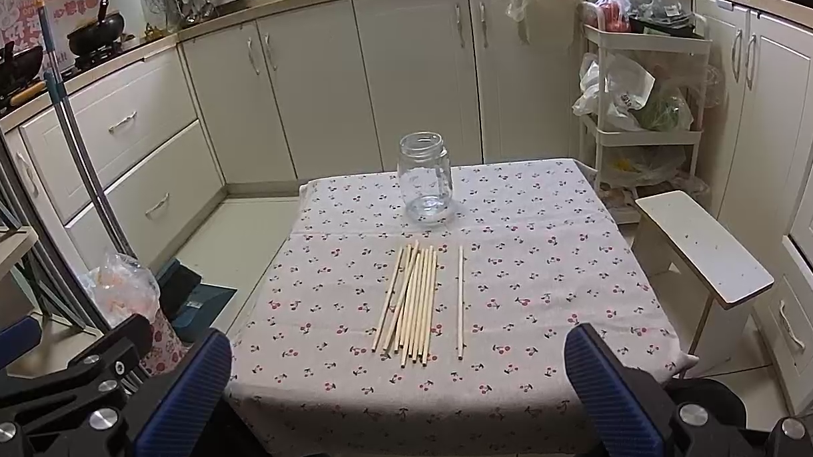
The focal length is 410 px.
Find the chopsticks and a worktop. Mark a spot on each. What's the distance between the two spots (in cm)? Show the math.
Chopsticks: at (418, 302), depth ≈ 50.4 cm
Worktop: at (562, 278), depth ≈ 49.3 cm
Gap in the image plane ≈ 18.6 cm
Depth gap = 50.4 − 49.3 = 1.1 cm
Distance = √(gap in the image plane² + depth gap²) = √(18.6² + 1.1²) = 18.6 cm
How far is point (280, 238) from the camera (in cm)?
146.0
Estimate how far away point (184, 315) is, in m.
1.072
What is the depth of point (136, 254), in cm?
123.3
